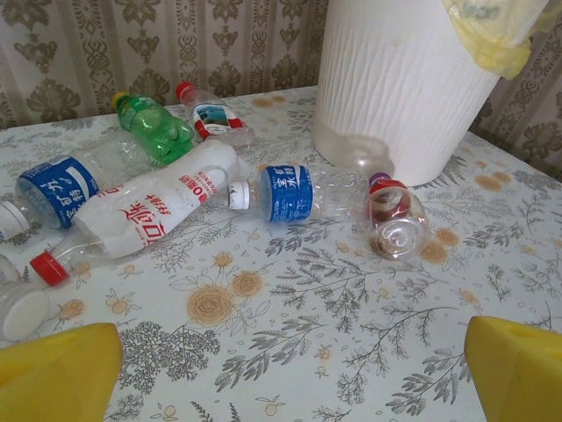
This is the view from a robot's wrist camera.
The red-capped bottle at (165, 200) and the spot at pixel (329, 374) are 22.5 cm apart.
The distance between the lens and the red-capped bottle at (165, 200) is 34.8 cm.
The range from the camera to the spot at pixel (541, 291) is 37.9 cm.
